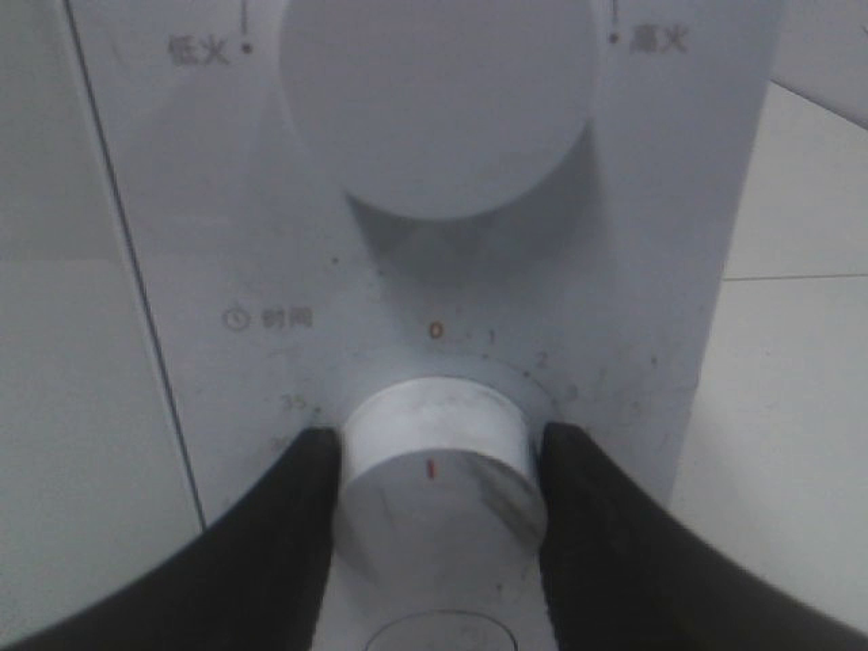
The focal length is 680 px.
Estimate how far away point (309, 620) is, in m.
0.099
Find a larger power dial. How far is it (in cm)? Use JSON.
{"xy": [441, 95], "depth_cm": 7.9}
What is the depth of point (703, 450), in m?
0.288
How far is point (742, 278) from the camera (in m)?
0.416
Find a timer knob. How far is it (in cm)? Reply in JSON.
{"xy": [434, 475], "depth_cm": 10.7}
